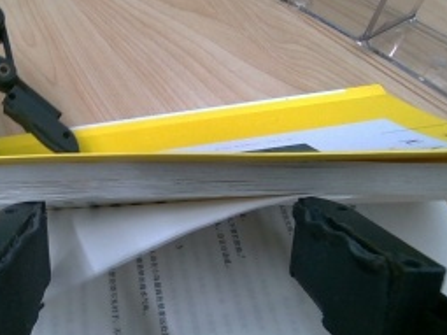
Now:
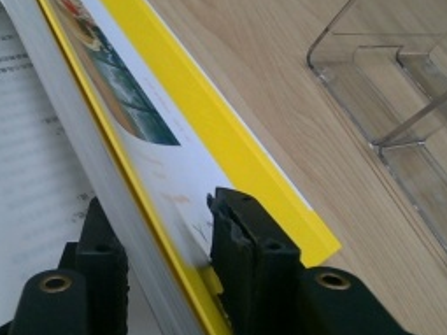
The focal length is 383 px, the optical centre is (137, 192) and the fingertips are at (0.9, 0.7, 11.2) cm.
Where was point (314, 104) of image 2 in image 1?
[296, 29]
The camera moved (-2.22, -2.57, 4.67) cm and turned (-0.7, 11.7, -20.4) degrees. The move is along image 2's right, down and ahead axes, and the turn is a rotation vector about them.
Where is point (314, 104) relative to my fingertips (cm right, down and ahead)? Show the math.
Same point in image 1: (296, 29)
Lens distortion: small
Without the rotation = (296, 29) rotated by (0.7, -11.7, 20.4) degrees = (256, 84)
Shift in x = 256 - 314 = -58 px
Pixels from centre = 256 - 137 = 119 px
Depth = (focal length * move right - pixels from centre * move ahead) / shift = (383 * (-2.22) - 119 * 4.67) / (-58) = (-850.26 - 555.73) / (-58) = -1405.99 / (-58) = 24.2 cm
Right of the camera = (x - centre x) * depth / focal length = (314 - 137) * 24.2 / 383 = 11.2 cm
Down from the camera = (y - centre y) * depth / focal length = (104 - 192) * 24.2 / 383 = -5.6 cm
Offset = (right, down, depth) - fingertips = (11.2, -5.6, 24.2) - (0.9, 0.7, 11.2) = (10.3, -6.3, 13.0) cm
Would the fingertips close on that exact spot? no
